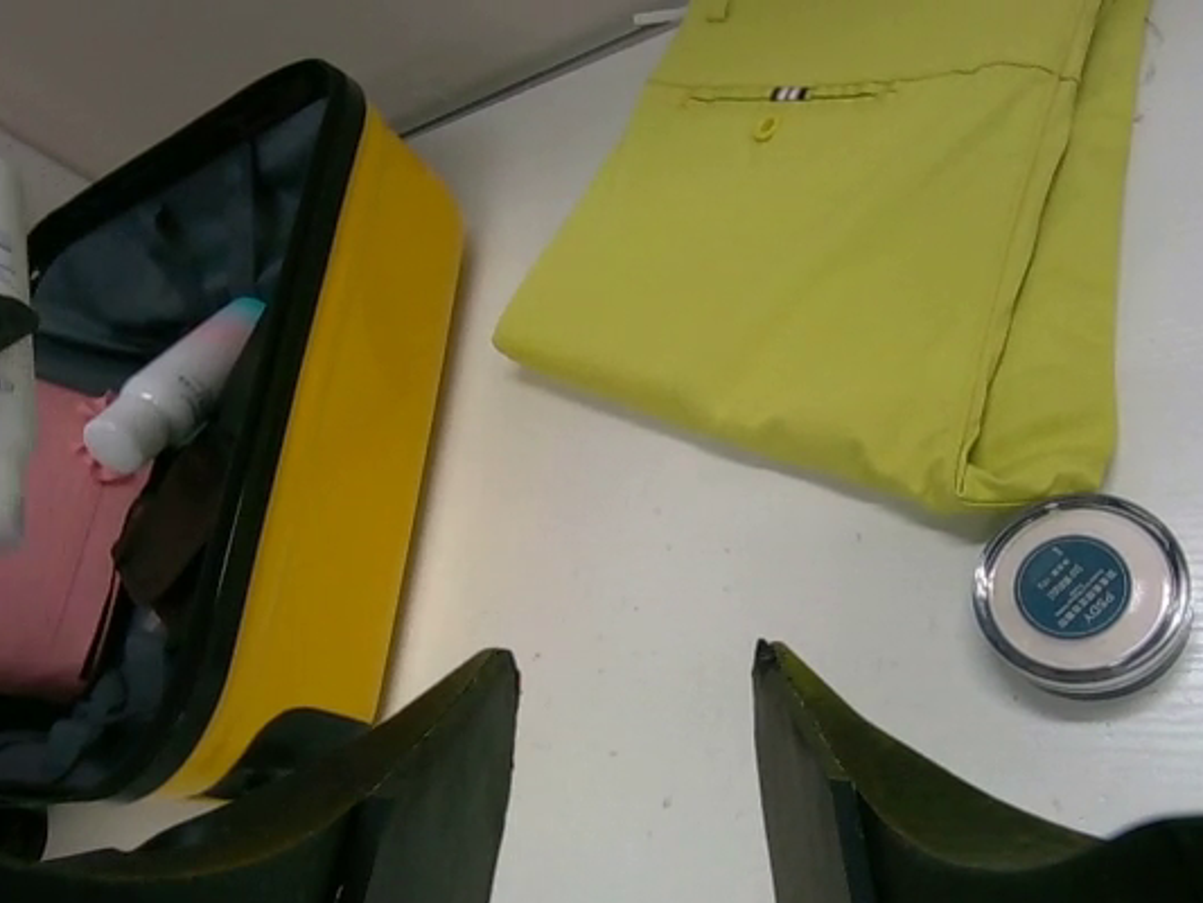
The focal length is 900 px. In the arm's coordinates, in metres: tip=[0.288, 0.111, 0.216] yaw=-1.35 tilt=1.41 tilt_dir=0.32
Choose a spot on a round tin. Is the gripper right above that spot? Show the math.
Round tin: at (1084, 592)
Where the gripper would land: (956, 845)
Gap right in the image ≈ 0.058 m
Gap up in the image ≈ 0.065 m
Image right, in the arm's axes = (cos(yaw), sin(yaw)) = (cos(-1.35), sin(-1.35)) = (0.219, -0.976)
Image up, in the arm's axes = (-sin(yaw), cos(yaw)) = (0.976, 0.219)
Move = gap right * image right + gap up * image up = 0.058 * (0.219, -0.976) + 0.065 * (0.976, 0.219) = (0.076, -0.042) m
Target = tip + move = (0.288, 0.111) + (0.076, -0.042) = (0.364, 0.069) m
Distance to move = sqrt(0.076^2 + (-0.042)^2) = 0.087 m
Lined up (within 0.02 m)? 0.087 >= 0.02, so no
